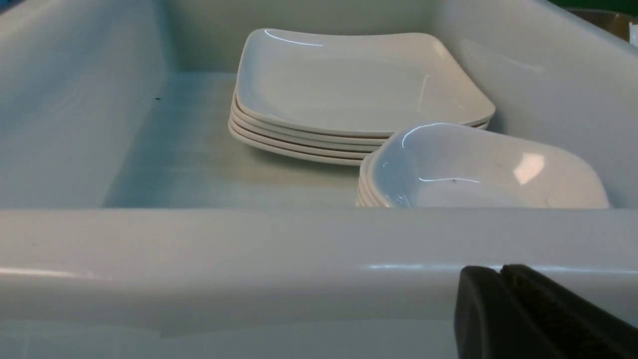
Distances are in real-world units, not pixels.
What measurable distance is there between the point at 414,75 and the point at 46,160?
0.35m

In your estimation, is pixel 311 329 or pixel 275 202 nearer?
pixel 311 329

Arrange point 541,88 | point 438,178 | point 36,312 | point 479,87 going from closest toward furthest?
point 36,312
point 438,178
point 541,88
point 479,87

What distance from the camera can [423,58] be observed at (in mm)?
514

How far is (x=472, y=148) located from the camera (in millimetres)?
294

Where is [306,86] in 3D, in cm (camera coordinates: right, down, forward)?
(-1.4, -9.8, 44.5)

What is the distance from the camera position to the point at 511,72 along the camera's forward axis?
15.39 inches

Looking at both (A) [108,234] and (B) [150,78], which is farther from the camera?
(B) [150,78]

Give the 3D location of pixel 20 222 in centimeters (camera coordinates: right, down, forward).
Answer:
(-8.2, 1.0, 12.4)

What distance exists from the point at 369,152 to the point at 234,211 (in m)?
0.26

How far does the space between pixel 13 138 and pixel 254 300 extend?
219mm

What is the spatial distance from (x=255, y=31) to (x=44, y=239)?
1.384 ft

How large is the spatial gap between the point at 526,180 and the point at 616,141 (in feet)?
0.19

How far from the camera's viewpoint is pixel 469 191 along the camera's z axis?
0.29 meters

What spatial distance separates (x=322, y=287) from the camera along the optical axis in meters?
0.12

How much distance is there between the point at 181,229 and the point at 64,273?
0.098ft

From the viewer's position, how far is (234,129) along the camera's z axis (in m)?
0.39

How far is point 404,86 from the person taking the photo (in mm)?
466

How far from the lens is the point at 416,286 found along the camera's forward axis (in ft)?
0.38

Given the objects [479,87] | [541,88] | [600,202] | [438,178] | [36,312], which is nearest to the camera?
[36,312]

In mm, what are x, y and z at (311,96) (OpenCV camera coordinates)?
(-9, -84, 429)

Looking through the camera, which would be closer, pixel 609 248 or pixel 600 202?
pixel 609 248

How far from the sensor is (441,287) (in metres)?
0.12
